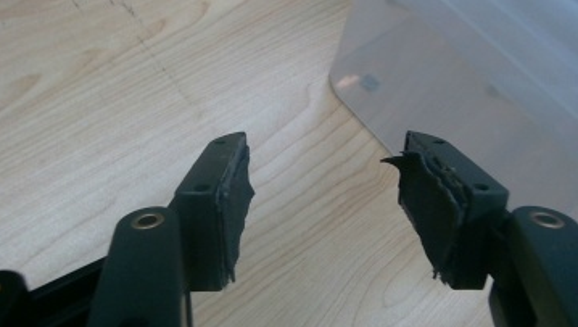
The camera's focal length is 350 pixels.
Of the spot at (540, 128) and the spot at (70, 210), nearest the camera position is the spot at (540, 128).
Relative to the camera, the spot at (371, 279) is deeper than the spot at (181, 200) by 107 mm.
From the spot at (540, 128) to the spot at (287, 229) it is 124 mm.
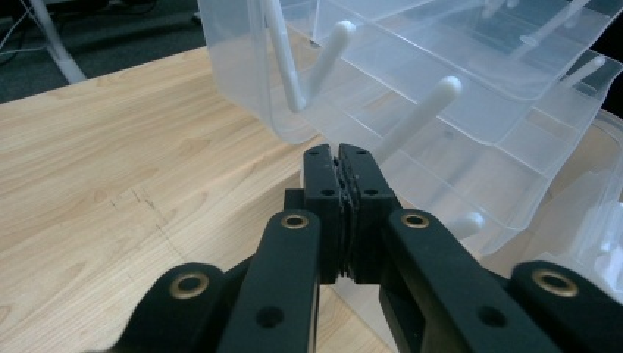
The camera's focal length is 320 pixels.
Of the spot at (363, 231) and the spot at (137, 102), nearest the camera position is the spot at (363, 231).
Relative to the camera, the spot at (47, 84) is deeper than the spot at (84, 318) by 1087 mm.
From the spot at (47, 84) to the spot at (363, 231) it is 1714 mm.
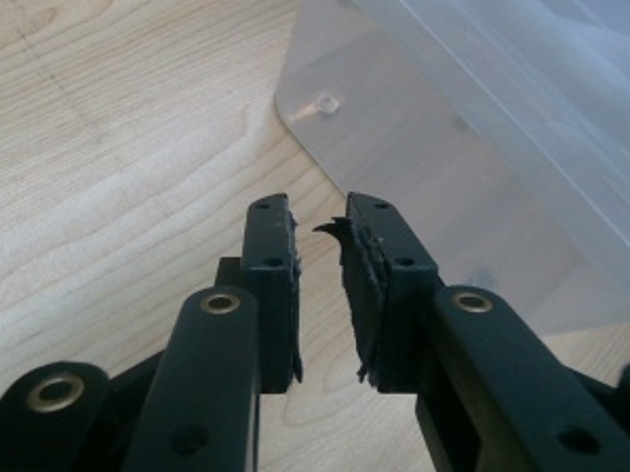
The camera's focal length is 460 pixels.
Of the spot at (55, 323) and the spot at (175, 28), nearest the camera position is the spot at (55, 323).
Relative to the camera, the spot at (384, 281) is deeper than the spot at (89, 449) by 33 mm.
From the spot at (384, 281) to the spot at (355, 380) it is 123 mm.
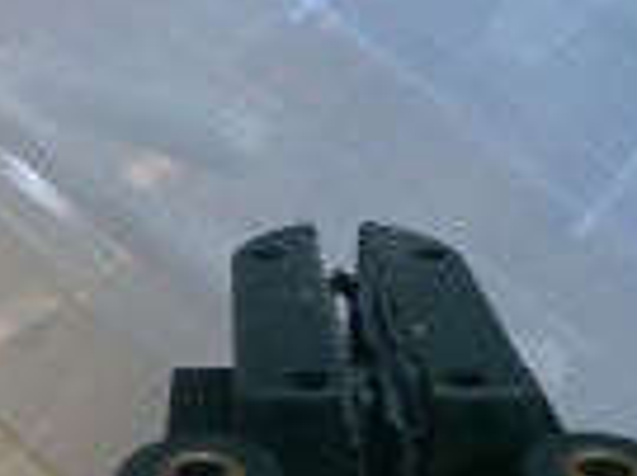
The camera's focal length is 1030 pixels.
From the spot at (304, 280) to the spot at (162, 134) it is 75 mm.
